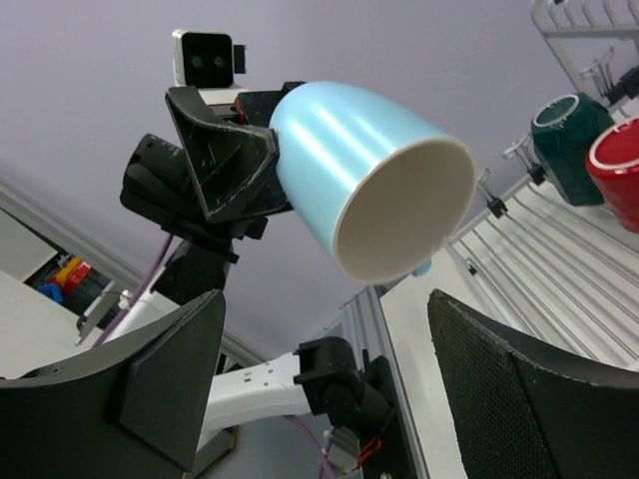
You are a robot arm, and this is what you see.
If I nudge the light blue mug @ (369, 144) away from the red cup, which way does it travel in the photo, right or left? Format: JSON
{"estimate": "left"}
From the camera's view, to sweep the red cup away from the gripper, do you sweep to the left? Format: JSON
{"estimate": "no"}
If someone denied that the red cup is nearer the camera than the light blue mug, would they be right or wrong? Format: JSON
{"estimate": "right"}
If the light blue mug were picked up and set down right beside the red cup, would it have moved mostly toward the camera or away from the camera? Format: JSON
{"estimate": "away from the camera"}
